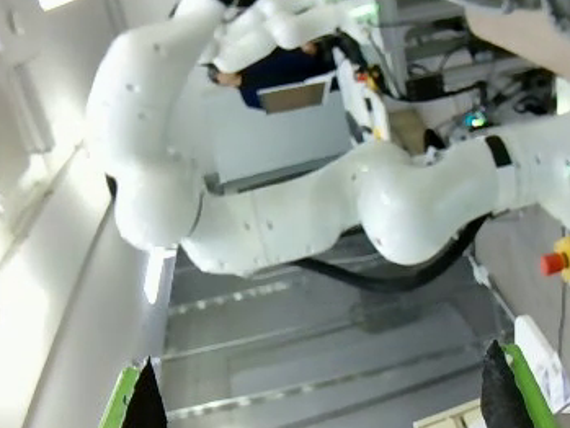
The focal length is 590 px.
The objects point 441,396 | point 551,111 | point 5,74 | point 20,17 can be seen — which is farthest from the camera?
point 441,396

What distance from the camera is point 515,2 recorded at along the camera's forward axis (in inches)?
21.11

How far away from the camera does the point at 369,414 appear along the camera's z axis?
361.5 cm

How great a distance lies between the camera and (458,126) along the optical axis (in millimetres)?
2680

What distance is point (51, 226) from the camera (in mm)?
2992

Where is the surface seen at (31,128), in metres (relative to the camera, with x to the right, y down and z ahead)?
(-1.366, -0.460, 3.001)

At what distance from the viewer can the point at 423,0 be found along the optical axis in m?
2.096

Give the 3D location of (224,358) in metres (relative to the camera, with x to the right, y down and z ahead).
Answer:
(-0.441, 1.045, 4.222)

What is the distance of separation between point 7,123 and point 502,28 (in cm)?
264.1

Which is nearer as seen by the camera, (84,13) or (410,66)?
(410,66)

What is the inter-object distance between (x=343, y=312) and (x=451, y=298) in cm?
81.2

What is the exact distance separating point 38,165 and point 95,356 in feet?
3.571

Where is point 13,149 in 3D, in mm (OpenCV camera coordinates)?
(-1367, -323, 2787)

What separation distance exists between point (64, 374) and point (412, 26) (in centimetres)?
225.8

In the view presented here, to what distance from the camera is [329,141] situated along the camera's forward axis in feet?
18.016

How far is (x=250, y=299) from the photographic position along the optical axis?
4657 millimetres

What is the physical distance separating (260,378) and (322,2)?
2.645 metres

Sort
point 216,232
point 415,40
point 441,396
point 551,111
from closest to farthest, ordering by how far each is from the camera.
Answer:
point 216,232 → point 415,40 → point 551,111 → point 441,396

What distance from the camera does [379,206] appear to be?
0.766m

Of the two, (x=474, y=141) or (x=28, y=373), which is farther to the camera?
(x=28, y=373)

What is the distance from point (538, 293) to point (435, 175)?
2785 millimetres

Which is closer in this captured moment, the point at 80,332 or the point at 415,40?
the point at 415,40

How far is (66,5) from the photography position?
3.907 meters
